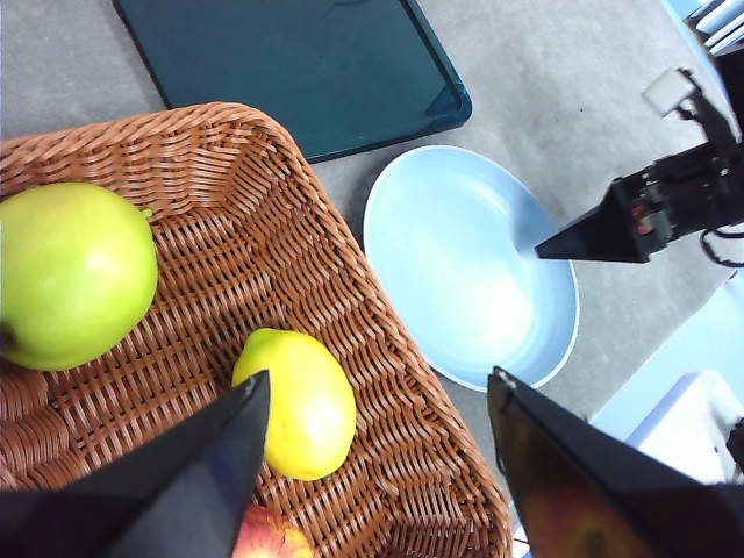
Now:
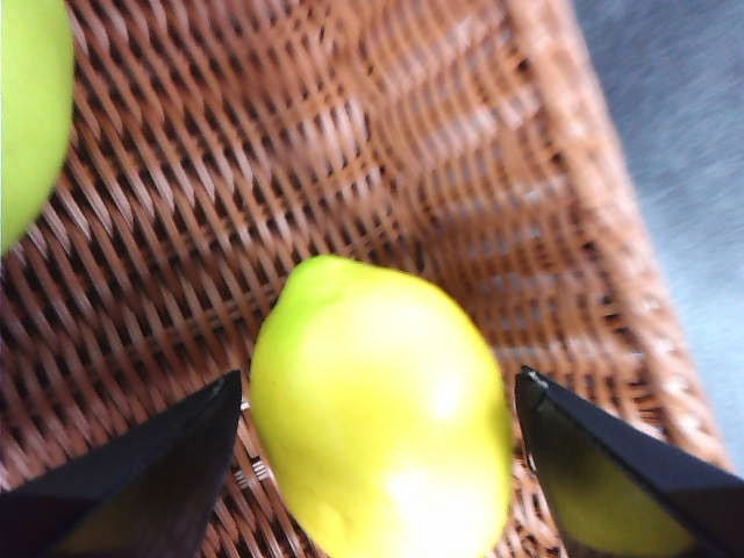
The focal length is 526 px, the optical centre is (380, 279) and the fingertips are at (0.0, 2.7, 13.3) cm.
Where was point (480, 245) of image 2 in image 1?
[333, 329]
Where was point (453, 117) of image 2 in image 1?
[311, 272]
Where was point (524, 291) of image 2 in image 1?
[354, 344]
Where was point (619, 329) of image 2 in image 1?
[393, 351]
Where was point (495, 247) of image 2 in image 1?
[339, 327]
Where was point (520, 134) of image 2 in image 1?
[339, 275]
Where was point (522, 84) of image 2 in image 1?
[336, 256]
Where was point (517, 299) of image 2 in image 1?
[352, 349]
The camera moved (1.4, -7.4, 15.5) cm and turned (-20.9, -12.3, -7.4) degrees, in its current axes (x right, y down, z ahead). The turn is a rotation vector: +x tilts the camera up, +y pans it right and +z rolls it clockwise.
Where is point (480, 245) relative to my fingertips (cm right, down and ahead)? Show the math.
Match in image 1: (333, 329)
Lens distortion: small
With the camera's turn undone = (333, 329) rotated by (20.9, 12.3, 7.4) degrees = (454, 134)
Shift in y = 134 - 245 = -111 px
Pixels from centre = 134 - 279 = -145 px
Depth = (focal length · move down - pixels from centre · move ahead) / shift = (526 · (-7.4) - (-145) · 15.5) / (-111) = (-3892.4 - (-2247.5)) / (-111) = -1644.9 / (-111) = 14.8 cm
Right of the camera = (x - centre x) · depth / focal length = (480 - 380) · 14.8 / 526 = 2.8 cm
Down from the camera = (y - centre y) · depth / focal length = (245 - 279) · 14.8 / 526 = -1.0 cm
From the fingertips = (right, down, depth) - fingertips = (2.8, -1.0, 14.8) - (0.0, 2.7, 13.3) = (2.8, -3.7, 1.5) cm
Is that point where the fingertips would close? no
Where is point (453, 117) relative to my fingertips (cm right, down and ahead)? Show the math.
Match in image 1: (311, 272)
Lens distortion: small
With the camera's turn undone = (311, 272) rotated by (20.9, 12.3, 7.4) degrees = (439, 68)
Shift in y = 68 - 117 = -49 px
Pixels from centre = 68 - 279 = -211 px
Depth = (focal length · move down - pixels from centre · move ahead) / shift = (526 · (-7.4) - (-211) · 15.5) / (-49) = (-3892.4 - (-3270.5)) / (-49) = -621.9 / (-49) = 12.7 cm
Right of the camera = (x - centre x) · depth / focal length = (453 - 380) · 12.7 / 526 = 1.8 cm
Down from the camera = (y - centre y) · depth / focal length = (117 - 279) · 12.7 / 526 = -3.9 cm
From the fingertips = (right, down, depth) - fingertips = (1.8, -3.9, 12.7) - (0.0, 2.7, 13.3) = (1.8, -6.6, -0.6) cm
Is that point where the fingertips would close? no
